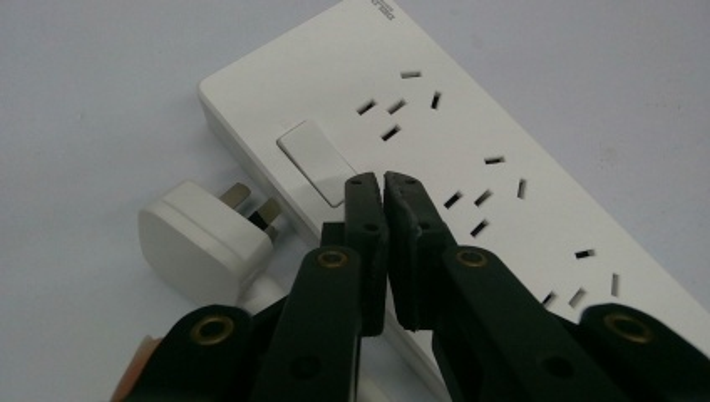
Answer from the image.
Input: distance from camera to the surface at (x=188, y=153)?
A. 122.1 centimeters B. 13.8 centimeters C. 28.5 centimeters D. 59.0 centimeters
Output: B.
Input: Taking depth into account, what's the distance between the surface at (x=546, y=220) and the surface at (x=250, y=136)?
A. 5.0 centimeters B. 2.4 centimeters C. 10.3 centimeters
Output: C.
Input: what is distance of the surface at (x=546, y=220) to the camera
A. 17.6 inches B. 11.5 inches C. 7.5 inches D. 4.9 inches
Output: D.
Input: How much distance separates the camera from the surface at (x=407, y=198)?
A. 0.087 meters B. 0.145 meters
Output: A.
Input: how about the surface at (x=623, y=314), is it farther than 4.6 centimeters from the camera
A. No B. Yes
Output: B.
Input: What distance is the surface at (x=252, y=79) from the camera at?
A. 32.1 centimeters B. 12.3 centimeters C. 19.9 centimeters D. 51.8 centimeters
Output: B.
